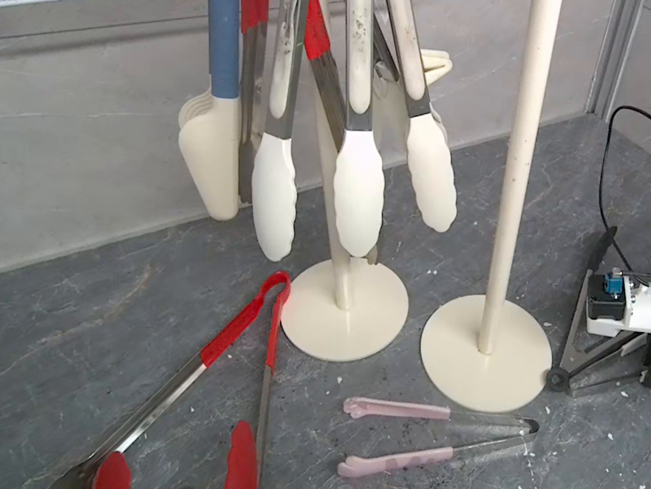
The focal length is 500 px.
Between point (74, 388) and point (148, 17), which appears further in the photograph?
point (148, 17)

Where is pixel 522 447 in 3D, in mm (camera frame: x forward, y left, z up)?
(430, -182, -176)

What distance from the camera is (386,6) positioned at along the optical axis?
352 mm

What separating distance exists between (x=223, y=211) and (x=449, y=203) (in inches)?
7.21

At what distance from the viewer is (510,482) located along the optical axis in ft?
1.35

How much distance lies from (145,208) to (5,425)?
264 mm

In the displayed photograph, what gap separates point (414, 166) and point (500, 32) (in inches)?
18.12

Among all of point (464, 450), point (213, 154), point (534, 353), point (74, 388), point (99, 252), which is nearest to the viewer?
point (213, 154)

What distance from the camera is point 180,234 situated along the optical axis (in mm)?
683

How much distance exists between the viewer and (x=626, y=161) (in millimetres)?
725

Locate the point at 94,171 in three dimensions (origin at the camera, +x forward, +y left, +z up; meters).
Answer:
(0.652, 0.249, 0.079)

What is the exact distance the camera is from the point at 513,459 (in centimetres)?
42.5

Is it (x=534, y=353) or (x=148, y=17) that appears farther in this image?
(x=148, y=17)

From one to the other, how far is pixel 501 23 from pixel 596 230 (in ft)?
1.07

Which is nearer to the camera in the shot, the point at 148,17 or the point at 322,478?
the point at 322,478

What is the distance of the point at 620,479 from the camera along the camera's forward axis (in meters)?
0.40

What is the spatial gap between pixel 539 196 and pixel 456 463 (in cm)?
40.6

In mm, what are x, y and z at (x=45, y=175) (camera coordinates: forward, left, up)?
(638, 292, 71)

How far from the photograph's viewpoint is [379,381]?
500mm

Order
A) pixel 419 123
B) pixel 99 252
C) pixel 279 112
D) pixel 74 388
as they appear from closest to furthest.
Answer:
pixel 279 112, pixel 419 123, pixel 74 388, pixel 99 252

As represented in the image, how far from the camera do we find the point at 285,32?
0.31m

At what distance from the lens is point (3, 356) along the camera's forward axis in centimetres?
57.7

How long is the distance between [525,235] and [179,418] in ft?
1.45
